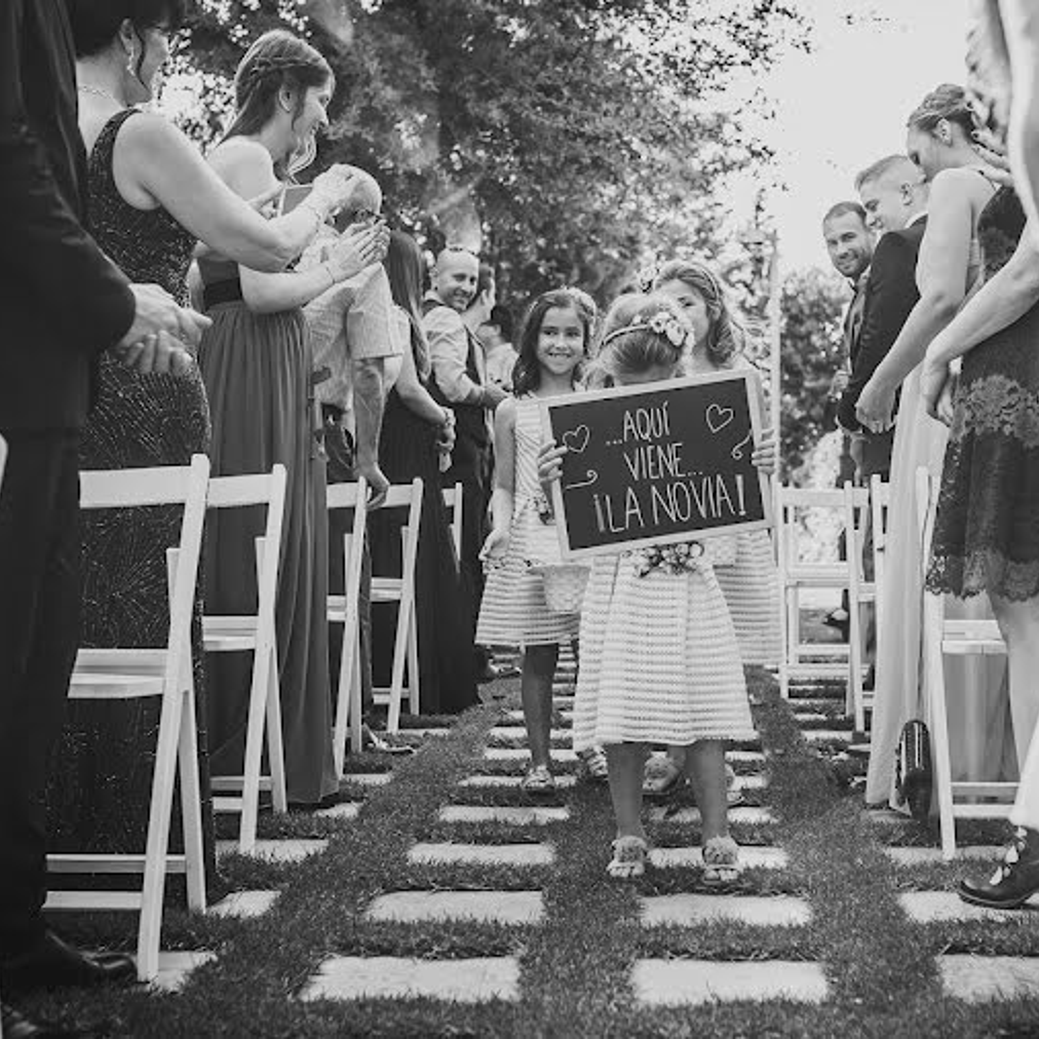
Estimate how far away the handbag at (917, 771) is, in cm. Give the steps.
Edges: (918, 719), (914, 819)
Real span ~ 30.5 cm
Apparent span = sqrt((918 - 914)**2 + (819 - 719)**2) = 100 px
Focal length ~ 1680 px
Distance = focal length * real span / apparent span = 1680 * 30.5 / 100 = 512.4 cm
